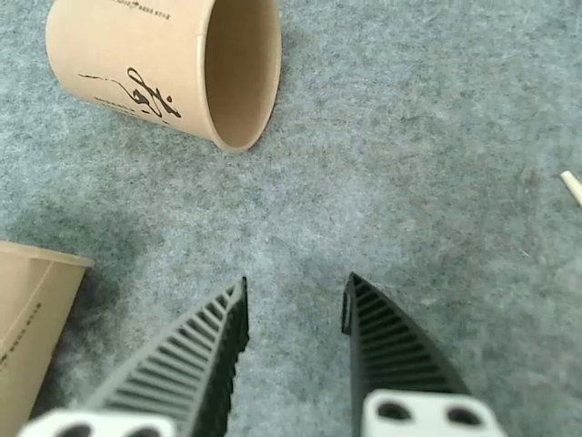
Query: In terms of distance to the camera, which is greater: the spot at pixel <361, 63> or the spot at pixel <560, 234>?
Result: Between the spot at pixel <361, 63> and the spot at pixel <560, 234>, the more distant from the lens is the spot at pixel <361, 63>.
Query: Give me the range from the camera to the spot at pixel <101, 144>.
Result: The spot at pixel <101, 144> appears at a camera distance of 8.2 inches.
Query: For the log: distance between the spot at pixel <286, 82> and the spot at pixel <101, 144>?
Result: The segment joining the spot at pixel <286, 82> and the spot at pixel <101, 144> has a length of 3.9 inches.
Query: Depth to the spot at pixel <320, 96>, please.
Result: The spot at pixel <320, 96> appears at a camera distance of 8.2 inches.
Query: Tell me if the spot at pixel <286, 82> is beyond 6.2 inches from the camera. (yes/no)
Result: yes
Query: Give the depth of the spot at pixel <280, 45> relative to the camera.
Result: The camera sees the spot at pixel <280, 45> at a depth of 7.8 inches.
